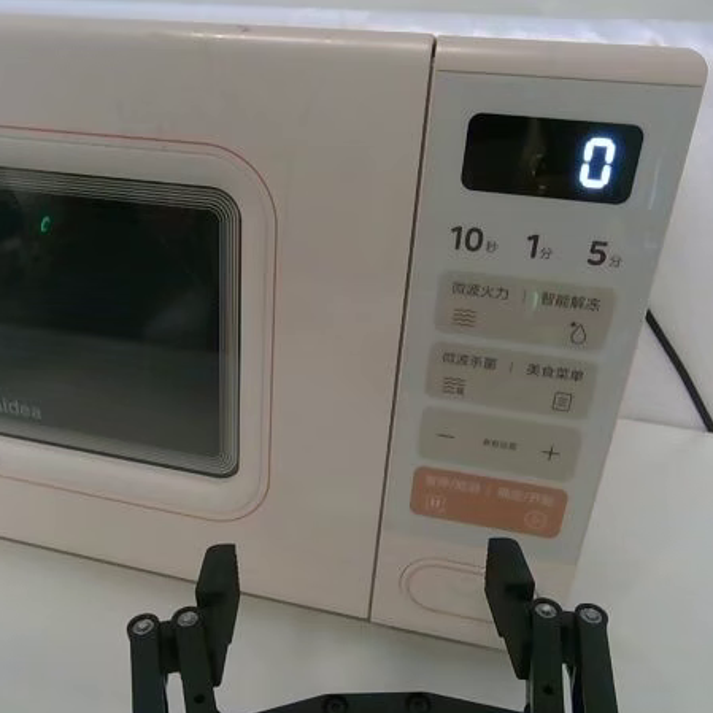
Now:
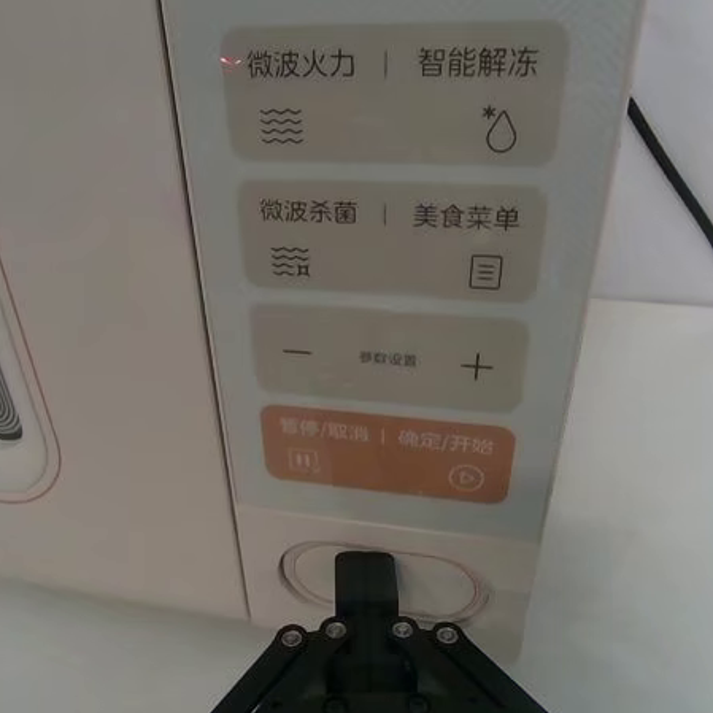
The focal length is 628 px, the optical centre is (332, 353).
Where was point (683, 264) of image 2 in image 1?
[660, 391]
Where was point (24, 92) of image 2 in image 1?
[320, 282]
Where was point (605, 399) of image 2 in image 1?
[601, 491]
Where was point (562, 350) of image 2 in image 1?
[599, 447]
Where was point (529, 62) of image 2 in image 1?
[596, 305]
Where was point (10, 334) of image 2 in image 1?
[258, 409]
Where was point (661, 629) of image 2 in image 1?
[644, 650]
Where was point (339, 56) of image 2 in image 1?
[500, 289]
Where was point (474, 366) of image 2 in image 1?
[548, 452]
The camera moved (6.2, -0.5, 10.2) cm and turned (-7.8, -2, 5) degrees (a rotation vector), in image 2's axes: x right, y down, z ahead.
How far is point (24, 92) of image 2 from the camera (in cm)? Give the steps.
Match in image 1: (320, 282)
Lens distortion: small
With the camera's turn undone = (320, 282) rotated by (7.8, 2, -5) degrees = (332, 194)
Shift in x = 332 - 24 = 308 px
Pixels from centre = 332 - 332 = 0 px
Depth = (focal length * move right - pixels from centre * move ahead) / shift = (628 * 6.2 - 0 * 10.2) / 308 = (3893.6 - 0) / 308 = 3893.6 / 308 = 12.6 cm
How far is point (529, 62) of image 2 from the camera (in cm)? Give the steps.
Match in image 1: (596, 305)
Lens distortion: small
With the camera's turn undone = (596, 305) rotated by (7.8, 2, -5) degrees = (619, 191)
Shift in y = 191 - 62 = 129 px
Pixels from centre = 191 - 353 = -162 px
Depth = (focal length * move down - pixels from centre * move ahead) / shift = (628 * (-0.5) - (-162) * 10.2) / 129 = (-314 - (-1652.4)) / 129 = 1338.4 / 129 = 10.4 cm
